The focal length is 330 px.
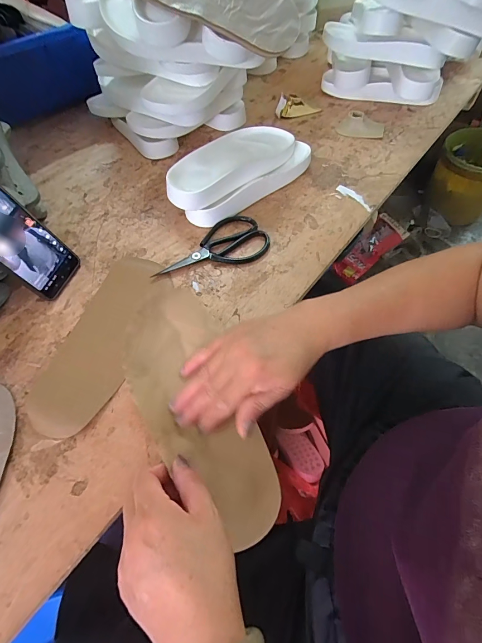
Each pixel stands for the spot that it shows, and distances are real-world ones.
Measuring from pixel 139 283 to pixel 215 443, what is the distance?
0.237m

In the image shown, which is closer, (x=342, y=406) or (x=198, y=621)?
(x=198, y=621)

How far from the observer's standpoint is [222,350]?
1.058 feet

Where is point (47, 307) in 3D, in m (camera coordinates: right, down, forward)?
(-0.264, -0.020, 0.439)

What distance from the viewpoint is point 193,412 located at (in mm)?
324

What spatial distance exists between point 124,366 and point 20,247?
220mm

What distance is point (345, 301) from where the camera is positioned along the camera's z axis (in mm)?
345

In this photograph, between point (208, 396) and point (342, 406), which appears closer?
point (208, 396)

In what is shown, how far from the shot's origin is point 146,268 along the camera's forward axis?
46.4cm

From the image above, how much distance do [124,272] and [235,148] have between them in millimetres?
280

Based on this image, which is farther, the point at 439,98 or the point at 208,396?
the point at 439,98

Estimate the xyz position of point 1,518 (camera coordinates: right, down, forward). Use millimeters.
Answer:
(-226, 183, 320)

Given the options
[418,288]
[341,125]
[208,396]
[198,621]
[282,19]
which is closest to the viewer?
[198,621]

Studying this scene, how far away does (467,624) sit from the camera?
0.570 ft

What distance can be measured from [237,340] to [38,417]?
0.240 metres

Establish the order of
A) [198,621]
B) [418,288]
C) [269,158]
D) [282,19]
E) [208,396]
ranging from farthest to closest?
[269,158] → [282,19] → [418,288] → [208,396] → [198,621]

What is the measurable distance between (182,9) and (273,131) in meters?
0.222

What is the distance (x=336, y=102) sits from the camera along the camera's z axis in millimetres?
664

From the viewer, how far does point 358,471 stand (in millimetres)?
363

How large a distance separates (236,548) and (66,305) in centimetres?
34.7

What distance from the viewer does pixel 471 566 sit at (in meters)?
0.187

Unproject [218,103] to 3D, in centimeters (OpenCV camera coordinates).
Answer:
(-4.6, -44.1, 62.7)

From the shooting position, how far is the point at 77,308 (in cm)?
43.5
